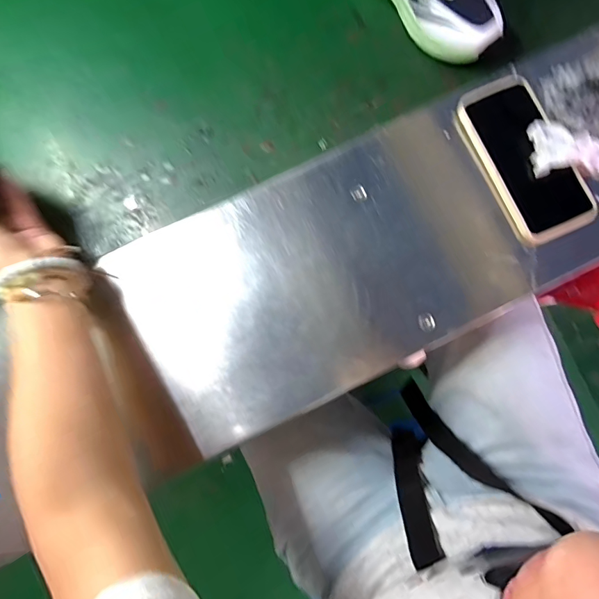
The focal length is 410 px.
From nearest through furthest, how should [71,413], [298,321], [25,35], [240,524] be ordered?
[71,413] < [298,321] < [25,35] < [240,524]

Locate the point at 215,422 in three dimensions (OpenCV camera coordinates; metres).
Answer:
(-0.081, 0.120, 0.423)

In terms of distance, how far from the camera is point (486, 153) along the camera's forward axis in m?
0.415

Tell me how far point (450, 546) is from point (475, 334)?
0.721 feet

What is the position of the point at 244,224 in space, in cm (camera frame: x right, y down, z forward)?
(-5.7, -8.3, 44.8)

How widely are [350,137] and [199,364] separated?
30.6cm

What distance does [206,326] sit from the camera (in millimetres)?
439

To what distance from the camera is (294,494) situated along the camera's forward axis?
20.68 inches

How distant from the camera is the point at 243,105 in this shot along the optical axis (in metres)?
0.492

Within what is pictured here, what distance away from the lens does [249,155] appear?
481mm

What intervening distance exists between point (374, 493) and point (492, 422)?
170 mm

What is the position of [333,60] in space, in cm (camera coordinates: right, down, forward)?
(4.2, -29.6, 49.0)

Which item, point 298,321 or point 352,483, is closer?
point 298,321

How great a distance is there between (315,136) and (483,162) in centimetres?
19.4

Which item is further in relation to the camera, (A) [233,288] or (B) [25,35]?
(B) [25,35]

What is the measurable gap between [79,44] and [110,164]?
171 millimetres

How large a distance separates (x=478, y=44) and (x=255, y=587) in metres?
1.133

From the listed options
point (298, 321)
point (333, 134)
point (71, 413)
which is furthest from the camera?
point (333, 134)

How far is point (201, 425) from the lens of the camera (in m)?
0.424

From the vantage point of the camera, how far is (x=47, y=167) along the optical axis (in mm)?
504

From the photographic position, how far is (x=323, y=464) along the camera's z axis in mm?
529

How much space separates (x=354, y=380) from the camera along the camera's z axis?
415mm

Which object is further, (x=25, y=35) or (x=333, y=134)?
(x=25, y=35)
